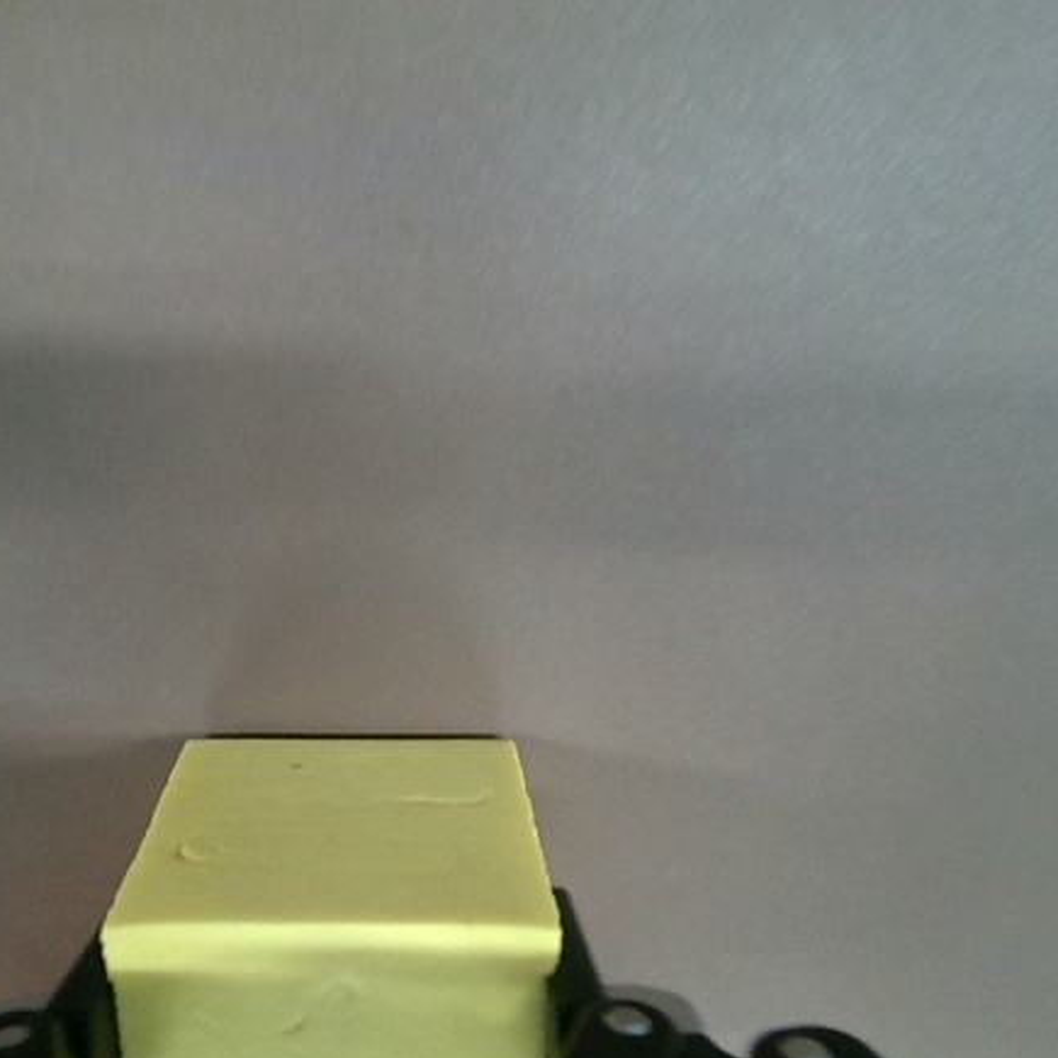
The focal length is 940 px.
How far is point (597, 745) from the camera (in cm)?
18.5
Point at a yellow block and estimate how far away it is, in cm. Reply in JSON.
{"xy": [331, 935], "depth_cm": 12.1}
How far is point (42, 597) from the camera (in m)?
0.175
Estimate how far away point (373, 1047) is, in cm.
12.3
